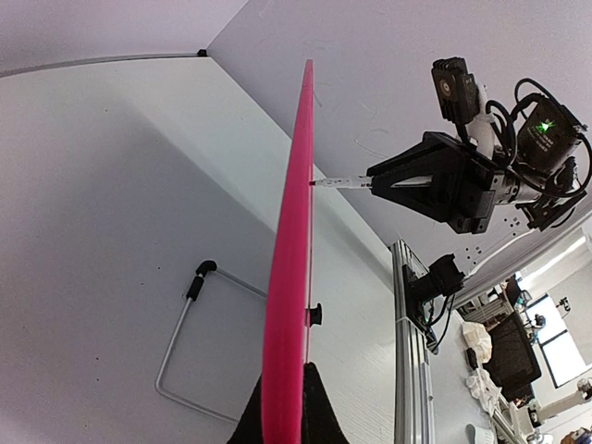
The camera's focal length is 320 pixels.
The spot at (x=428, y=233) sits 0.785 m from the camera.
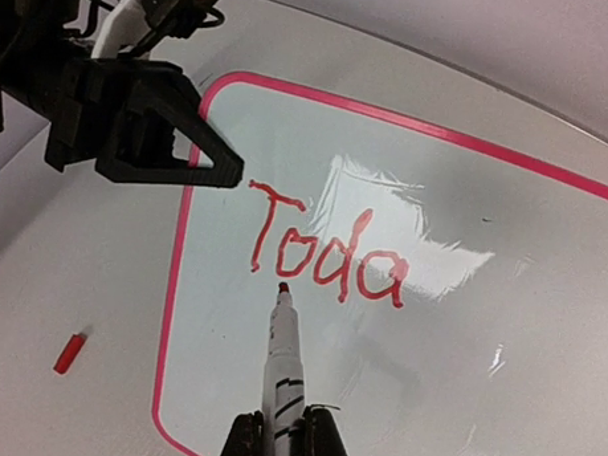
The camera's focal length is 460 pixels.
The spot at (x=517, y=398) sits 0.221 m from the camera.
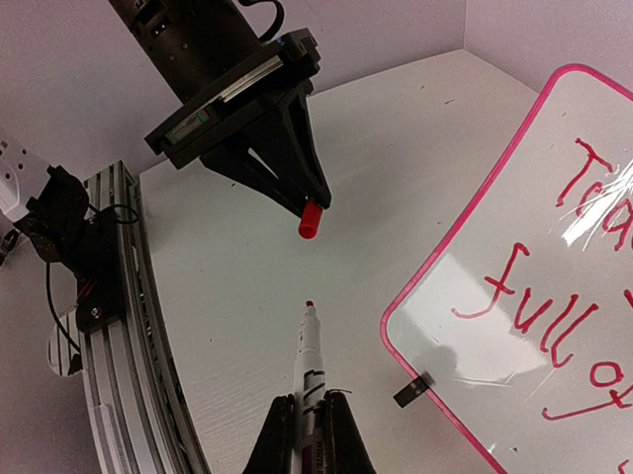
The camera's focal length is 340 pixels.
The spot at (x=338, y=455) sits 0.064 m from the camera.
